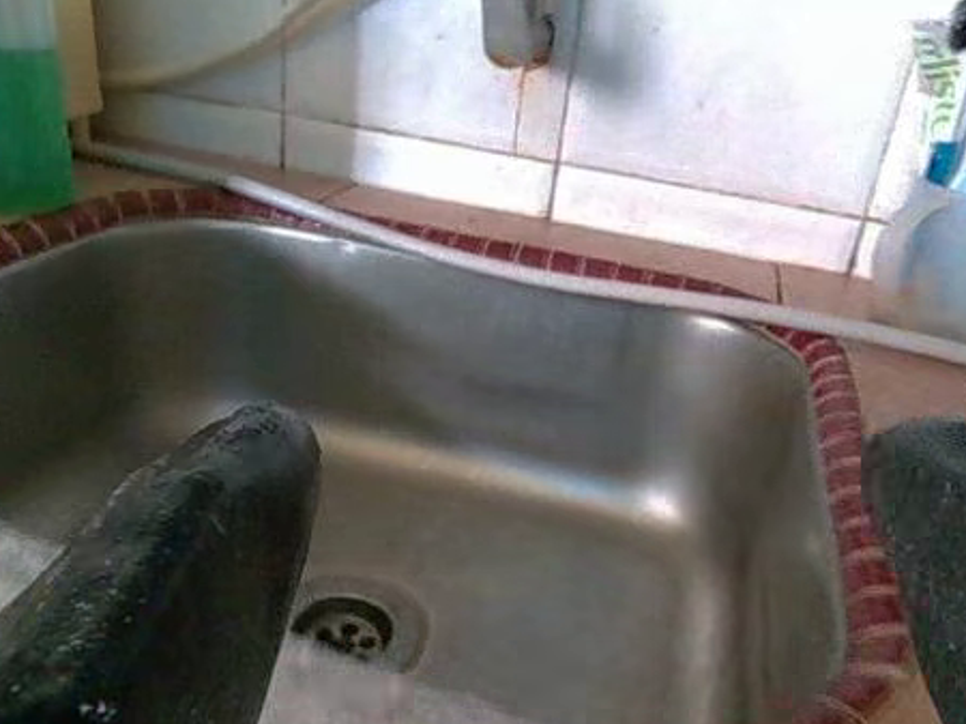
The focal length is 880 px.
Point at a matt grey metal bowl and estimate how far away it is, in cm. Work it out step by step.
Pixel: (576, 480)
Edge pixels: (316, 594), (388, 251)
Size in the image = √((388 - 316)² + (594 - 251)²) = 350 px
Real size ≈ 19.8 cm
Distance from the camera = focal length × real size / size in the image = 880 × 19.8 / 350 = 49.8 cm
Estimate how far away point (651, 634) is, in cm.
46.5
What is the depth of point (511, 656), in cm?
44.9
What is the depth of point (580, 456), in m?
0.54
